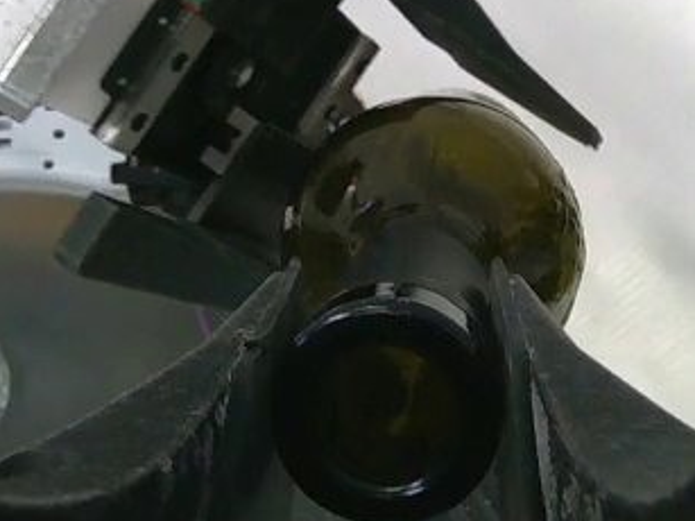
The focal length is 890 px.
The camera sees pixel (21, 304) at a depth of 82.6cm.
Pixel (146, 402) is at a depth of 9.4cm.
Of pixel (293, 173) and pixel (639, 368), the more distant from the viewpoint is pixel (639, 368).
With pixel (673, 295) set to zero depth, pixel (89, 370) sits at 28.0cm.
